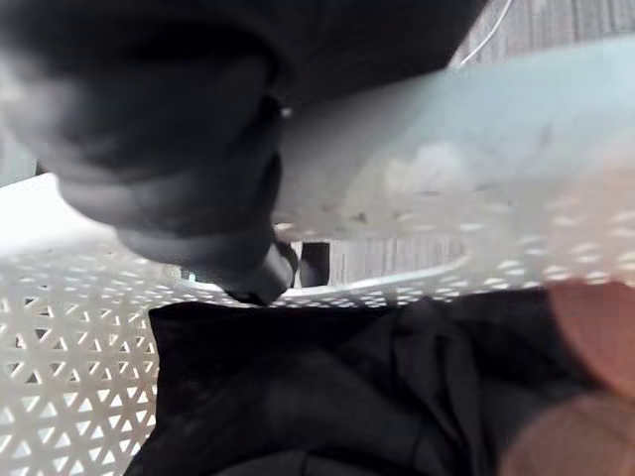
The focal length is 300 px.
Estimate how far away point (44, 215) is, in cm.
8.7
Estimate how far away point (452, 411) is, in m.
0.145
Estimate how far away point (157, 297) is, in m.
0.184
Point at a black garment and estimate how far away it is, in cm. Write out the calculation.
Pixel: (427, 387)
Endpoints: (158, 396), (592, 380)
Span in the image = √((592 - 158)² + (396 - 380)²) = 434 px
Real span ≈ 22.8 cm
Distance = focal length · real span / span in the image = 300 · 22.8 / 434 = 15.8 cm
